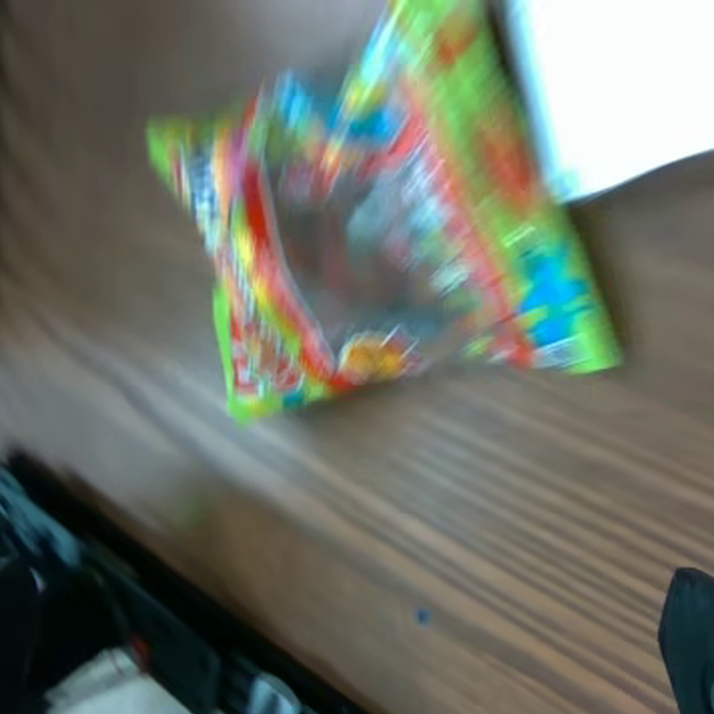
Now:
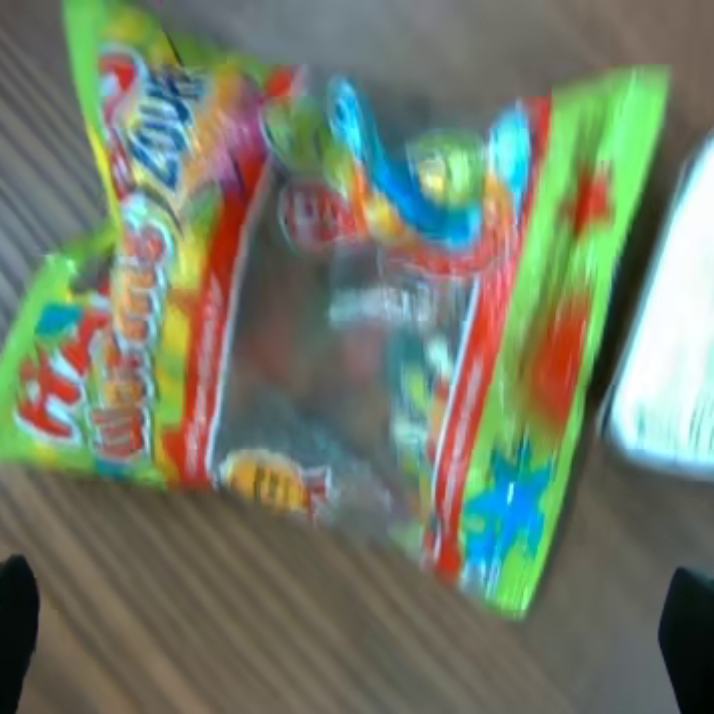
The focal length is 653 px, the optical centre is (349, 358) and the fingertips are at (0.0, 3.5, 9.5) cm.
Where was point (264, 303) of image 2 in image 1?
[316, 252]
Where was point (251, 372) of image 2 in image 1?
[336, 296]
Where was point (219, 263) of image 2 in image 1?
[260, 236]
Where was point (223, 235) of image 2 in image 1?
[254, 220]
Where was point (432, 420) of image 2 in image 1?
[458, 259]
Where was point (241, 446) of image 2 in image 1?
[345, 341]
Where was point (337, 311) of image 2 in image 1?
[356, 227]
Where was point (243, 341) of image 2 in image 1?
[313, 279]
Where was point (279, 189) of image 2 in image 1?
[276, 174]
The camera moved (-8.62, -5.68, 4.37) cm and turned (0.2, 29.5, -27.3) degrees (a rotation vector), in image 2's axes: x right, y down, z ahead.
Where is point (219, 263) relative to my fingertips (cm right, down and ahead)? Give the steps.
Match in image 1: (260, 236)
Lens distortion: small
Without the rotation = (260, 236) rotated by (-0.2, -29.5, 27.3) degrees = (-41, 90)
Disparity in x = -41 - 219 = -260 px
Pixels from centre = -41 - 349 = -390 px
Depth = (focal length * move right - pixels from centre * move ahead) / disparity = (653 * (-8.62) - (-390) * 4.37) / (-260) = (-5628.86 - (-1704.3)) / (-260) = -3924.56 / (-260) = 15.1 cm
Right of the camera = (x - centre x) * depth / focal length = (219 - 349) * 15.1 / 653 = -3.0 cm
Down from the camera = (y - centre y) * depth / focal length = (263 - 358) * 15.1 / 653 = -2.2 cm
From the fingertips = (right, down, depth) - fingertips = (-3.0, -2.2, 15.1) - (0.0, 3.5, 9.5) = (-3.0, -5.7, 5.6) cm
Would closing now pinch that exact spot? no
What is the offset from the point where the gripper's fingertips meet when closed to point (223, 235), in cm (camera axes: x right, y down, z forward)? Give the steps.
Match in image 1: (254, 220)
Lens distortion: small
Without the rotation = (254, 220) rotated by (-0.2, -29.5, 27.3) degrees = (-39, 69)
Disparity in x = -39 - 223 = -262 px
Pixels from centre = -39 - 349 = -388 px
Depth = (focal length * move right - pixels from centre * move ahead) / disparity = (653 * (-8.62) - (-388) * 4.37) / (-262) = (-5628.86 - (-1695.56)) / (-262) = -3933.3 / (-262) = 15.0 cm
Right of the camera = (x - centre x) * depth / focal length = (223 - 349) * 15.0 / 653 = -2.9 cm
Down from the camera = (y - centre y) * depth / focal length = (235 - 358) * 15.0 / 653 = -2.8 cm
From the fingertips = (right, down, depth) - fingertips = (-2.9, -2.8, 15.0) - (0.0, 3.5, 9.5) = (-2.9, -6.3, 5.5) cm
Would closing now pinch that exact spot? no
